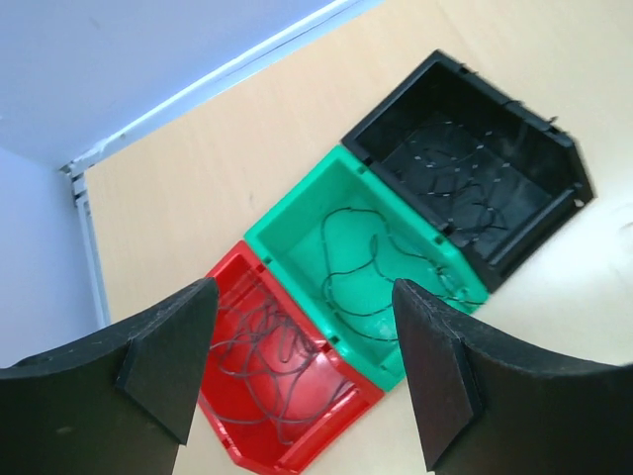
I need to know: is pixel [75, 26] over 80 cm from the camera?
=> nope
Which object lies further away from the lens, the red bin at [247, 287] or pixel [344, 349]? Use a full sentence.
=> Checking the red bin at [247, 287] against pixel [344, 349], the farther from the camera turns out to be the red bin at [247, 287].
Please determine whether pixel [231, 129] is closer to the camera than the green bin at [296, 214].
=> nope
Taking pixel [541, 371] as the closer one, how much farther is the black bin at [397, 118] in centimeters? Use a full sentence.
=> The depth gap between pixel [541, 371] and the farther black bin at [397, 118] is 30.3 cm.
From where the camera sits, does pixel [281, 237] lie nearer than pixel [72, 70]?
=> yep
